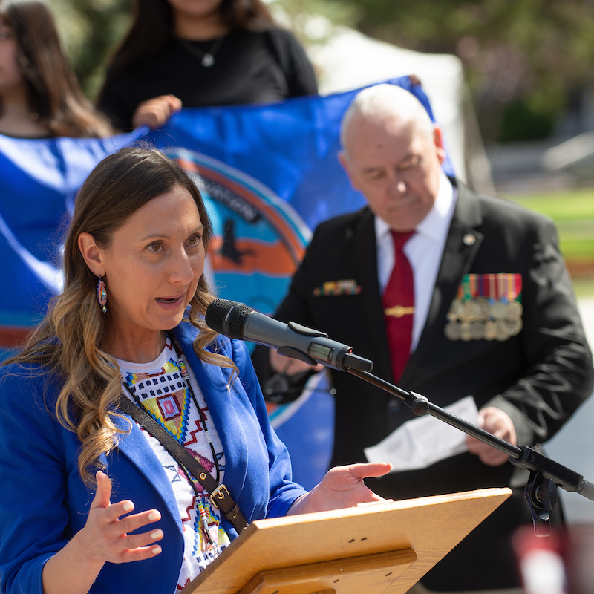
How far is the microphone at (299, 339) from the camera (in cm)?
387.7
